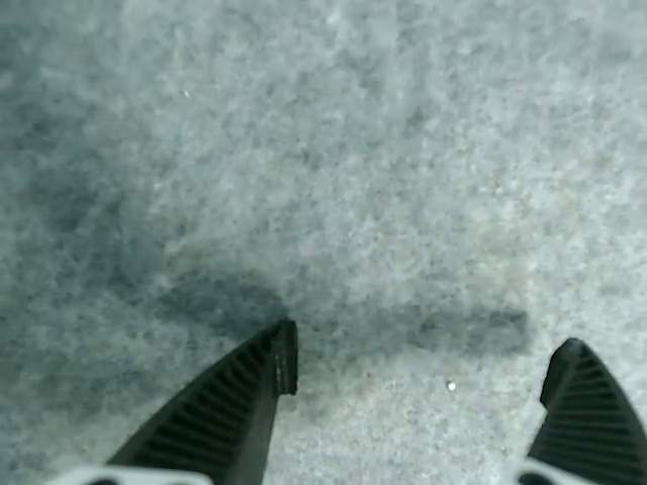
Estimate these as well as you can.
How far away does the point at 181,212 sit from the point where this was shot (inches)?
4.6 in
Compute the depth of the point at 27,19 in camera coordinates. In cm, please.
10.9 cm
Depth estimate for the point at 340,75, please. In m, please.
0.113 m
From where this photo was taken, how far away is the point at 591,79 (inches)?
4.5 in
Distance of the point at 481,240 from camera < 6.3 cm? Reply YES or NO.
NO
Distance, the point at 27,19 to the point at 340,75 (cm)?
7.7 cm
